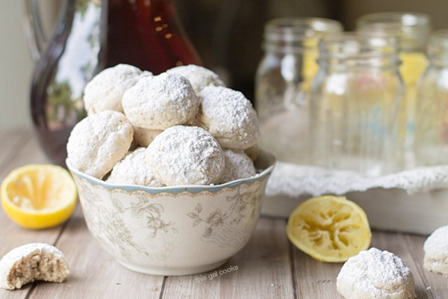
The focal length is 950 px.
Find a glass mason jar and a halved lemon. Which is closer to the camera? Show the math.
Glass mason jar: at (289, 84), depth ≈ 94.4 cm
Halved lemon: at (329, 228), depth ≈ 73.0 cm
Depths: 73.0 < 94.4
Closer to the camera: halved lemon
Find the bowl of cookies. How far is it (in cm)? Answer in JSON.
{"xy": [169, 169], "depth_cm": 64.8}
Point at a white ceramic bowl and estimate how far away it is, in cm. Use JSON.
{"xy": [172, 221], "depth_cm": 66.5}
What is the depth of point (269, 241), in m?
0.753
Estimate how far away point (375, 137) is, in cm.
86.9
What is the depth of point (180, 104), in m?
0.663
